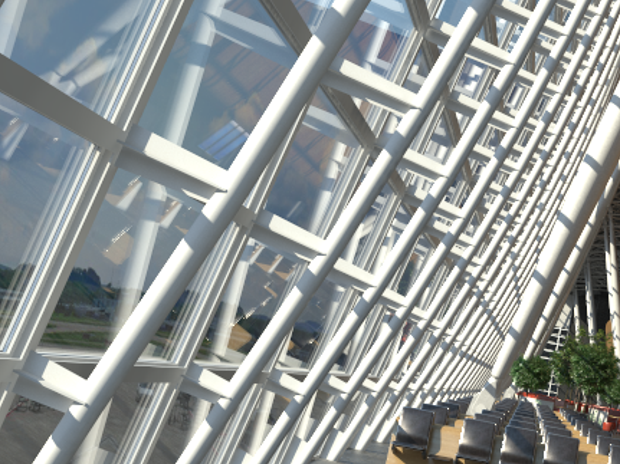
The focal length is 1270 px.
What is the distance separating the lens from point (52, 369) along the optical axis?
578cm

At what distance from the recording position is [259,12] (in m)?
7.11

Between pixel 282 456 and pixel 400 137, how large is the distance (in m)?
6.19

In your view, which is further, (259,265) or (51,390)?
(259,265)

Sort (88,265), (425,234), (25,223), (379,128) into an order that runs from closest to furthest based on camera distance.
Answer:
(25,223) < (88,265) < (379,128) < (425,234)

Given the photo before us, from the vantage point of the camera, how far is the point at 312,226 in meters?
10.6

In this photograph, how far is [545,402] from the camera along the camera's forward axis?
54079mm

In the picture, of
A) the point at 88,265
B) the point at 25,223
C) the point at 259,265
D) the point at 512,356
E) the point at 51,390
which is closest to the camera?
the point at 25,223

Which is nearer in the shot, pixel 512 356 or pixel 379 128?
pixel 379 128

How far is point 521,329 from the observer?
23.2 metres

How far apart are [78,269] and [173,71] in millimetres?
1050

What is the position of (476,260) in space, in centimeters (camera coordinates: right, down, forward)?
(250, 43, 1897)

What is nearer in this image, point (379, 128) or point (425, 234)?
point (379, 128)

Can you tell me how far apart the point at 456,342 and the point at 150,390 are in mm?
16567

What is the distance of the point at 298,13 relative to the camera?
7500mm

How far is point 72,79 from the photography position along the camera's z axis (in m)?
5.30

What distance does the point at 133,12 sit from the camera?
558 cm

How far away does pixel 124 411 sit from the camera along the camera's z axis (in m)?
7.81

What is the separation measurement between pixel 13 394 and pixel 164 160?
126 cm

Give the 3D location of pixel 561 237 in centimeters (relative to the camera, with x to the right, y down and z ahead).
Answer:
(457, 9, 2288)

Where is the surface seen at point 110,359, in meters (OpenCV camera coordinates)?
(-0.88, 0.57, 5.69)

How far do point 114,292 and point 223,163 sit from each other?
1223 millimetres

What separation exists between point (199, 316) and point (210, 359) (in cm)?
91
